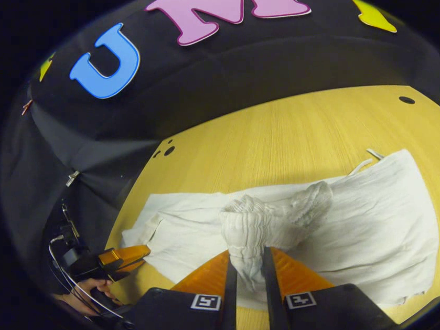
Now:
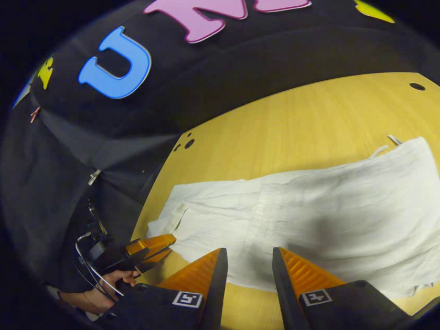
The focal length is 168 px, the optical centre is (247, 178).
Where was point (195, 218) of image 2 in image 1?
[170, 230]
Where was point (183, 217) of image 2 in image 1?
[158, 229]
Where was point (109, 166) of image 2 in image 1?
[88, 168]
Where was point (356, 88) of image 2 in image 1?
[343, 102]
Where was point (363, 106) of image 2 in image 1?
[349, 119]
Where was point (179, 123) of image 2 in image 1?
[160, 129]
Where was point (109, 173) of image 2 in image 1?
[87, 175]
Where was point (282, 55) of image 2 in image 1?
[271, 65]
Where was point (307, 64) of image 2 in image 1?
[296, 75]
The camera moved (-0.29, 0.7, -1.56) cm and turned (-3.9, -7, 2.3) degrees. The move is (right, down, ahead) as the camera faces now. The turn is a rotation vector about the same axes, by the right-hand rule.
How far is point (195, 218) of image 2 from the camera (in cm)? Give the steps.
Match in image 1: (170, 230)
Lens distortion: too large to triangulate
Estimated depth ≈ 37.0 cm
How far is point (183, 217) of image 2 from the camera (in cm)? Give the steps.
Match in image 1: (158, 229)
Lens distortion: too large to triangulate
Estimated depth ≈ 39.9 cm
